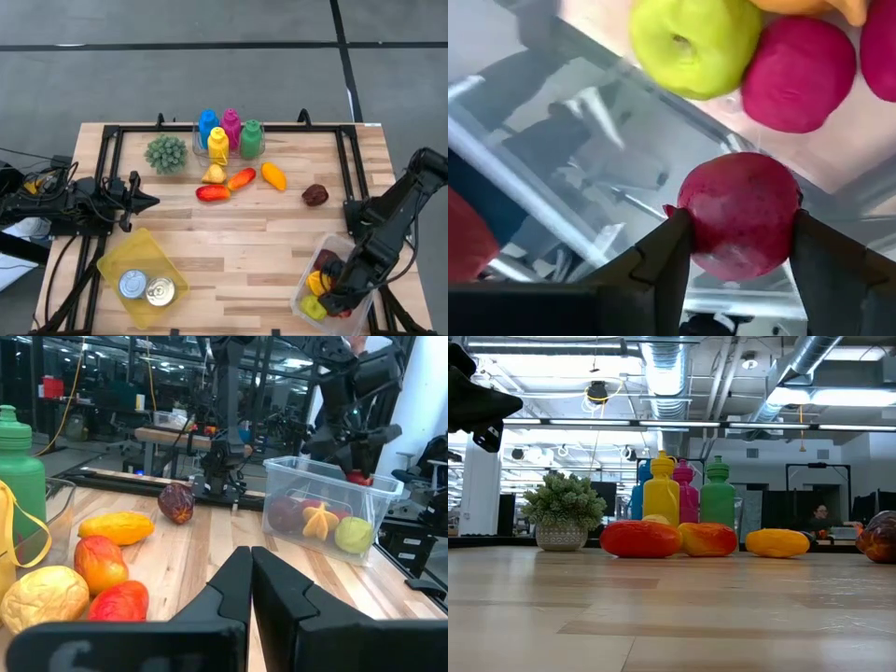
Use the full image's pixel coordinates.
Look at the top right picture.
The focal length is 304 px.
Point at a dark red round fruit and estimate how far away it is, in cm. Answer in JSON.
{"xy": [737, 210], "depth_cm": 9.1}
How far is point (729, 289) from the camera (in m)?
0.138
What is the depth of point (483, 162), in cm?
11.2
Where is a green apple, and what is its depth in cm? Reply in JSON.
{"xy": [691, 42], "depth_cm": 14.3}
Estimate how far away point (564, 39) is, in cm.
23.9
